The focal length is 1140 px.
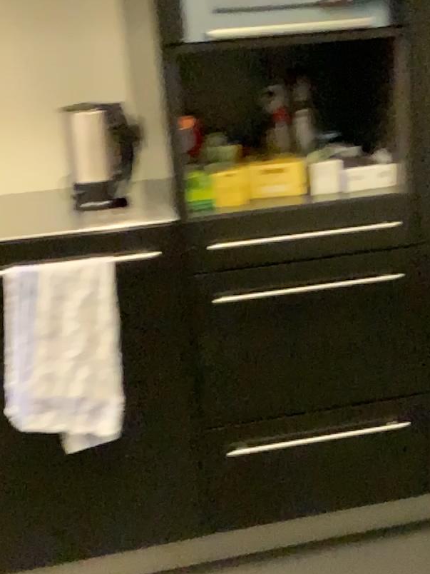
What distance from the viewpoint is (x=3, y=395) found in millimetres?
2549

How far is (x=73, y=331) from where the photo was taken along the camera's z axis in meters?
2.56

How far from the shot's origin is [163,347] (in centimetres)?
265

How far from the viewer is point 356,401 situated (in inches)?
110

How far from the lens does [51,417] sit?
2.57 meters

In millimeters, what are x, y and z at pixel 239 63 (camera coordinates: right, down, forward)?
(68, -613, 3178)

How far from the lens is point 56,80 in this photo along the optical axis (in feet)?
10.0

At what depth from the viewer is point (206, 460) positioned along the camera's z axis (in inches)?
108

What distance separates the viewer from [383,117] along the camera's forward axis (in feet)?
8.73

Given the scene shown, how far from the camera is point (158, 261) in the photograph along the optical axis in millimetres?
2605

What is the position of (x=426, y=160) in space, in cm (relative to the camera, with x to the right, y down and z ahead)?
(50, -30, 269)
